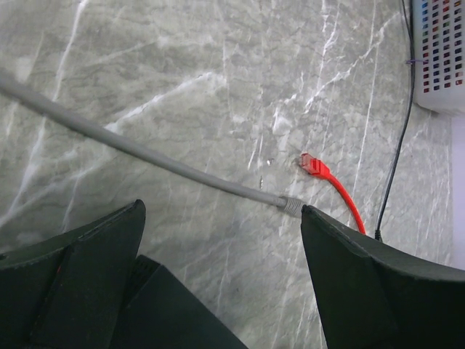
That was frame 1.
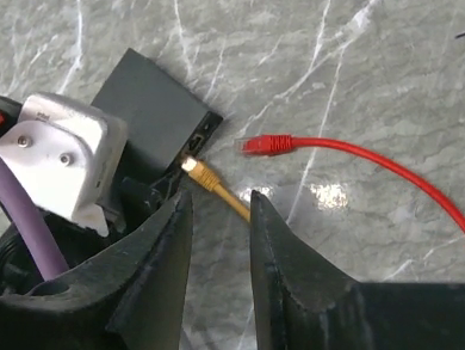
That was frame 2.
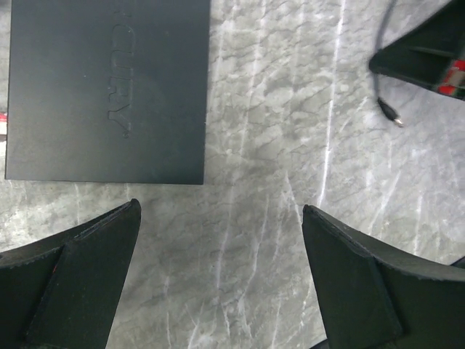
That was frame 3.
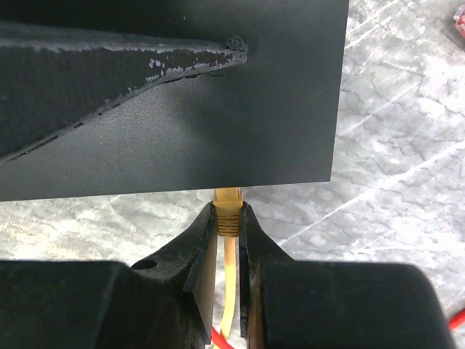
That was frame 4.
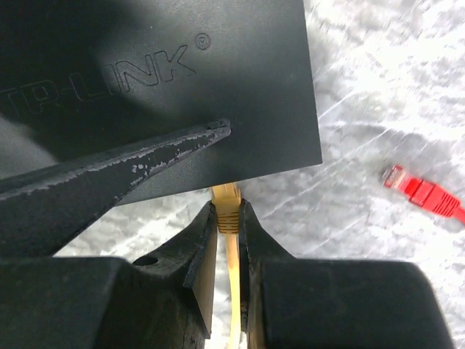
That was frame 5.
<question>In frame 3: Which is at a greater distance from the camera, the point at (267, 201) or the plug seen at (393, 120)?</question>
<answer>The plug seen at (393, 120) is deeper.</answer>
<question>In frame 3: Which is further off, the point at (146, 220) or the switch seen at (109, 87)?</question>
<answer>The point at (146, 220), I'd say.</answer>
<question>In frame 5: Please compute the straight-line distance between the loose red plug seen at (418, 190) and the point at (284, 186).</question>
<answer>Around 6.3 centimeters.</answer>
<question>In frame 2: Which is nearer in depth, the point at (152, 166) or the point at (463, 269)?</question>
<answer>Going with the point at (463, 269).</answer>
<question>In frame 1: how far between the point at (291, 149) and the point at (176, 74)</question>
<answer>About 11.7 centimeters, straight-line.</answer>
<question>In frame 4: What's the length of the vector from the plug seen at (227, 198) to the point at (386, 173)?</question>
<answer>Somewhere around 8.5 centimeters.</answer>
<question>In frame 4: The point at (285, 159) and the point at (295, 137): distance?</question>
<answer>About 1.0 centimeters, straight-line.</answer>
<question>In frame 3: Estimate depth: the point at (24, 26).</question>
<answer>13.5 centimeters.</answer>
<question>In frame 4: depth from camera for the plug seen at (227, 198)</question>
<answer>About 13.4 centimeters.</answer>
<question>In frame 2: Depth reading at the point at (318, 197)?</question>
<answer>About 32.7 centimeters.</answer>
